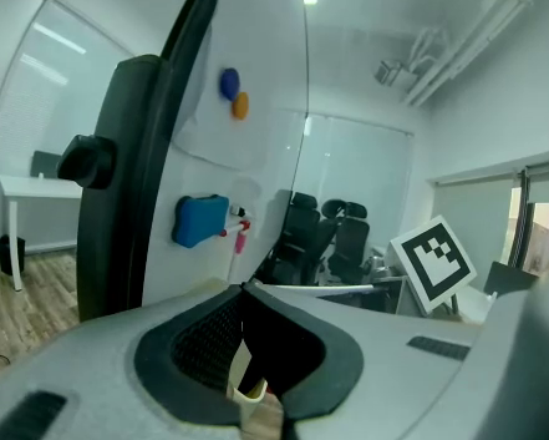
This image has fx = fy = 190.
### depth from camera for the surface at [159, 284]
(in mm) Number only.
134

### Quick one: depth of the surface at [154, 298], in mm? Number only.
132

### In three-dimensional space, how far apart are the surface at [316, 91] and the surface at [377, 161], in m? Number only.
1.284

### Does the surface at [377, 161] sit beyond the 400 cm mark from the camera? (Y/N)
N

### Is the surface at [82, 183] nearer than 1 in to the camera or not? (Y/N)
N

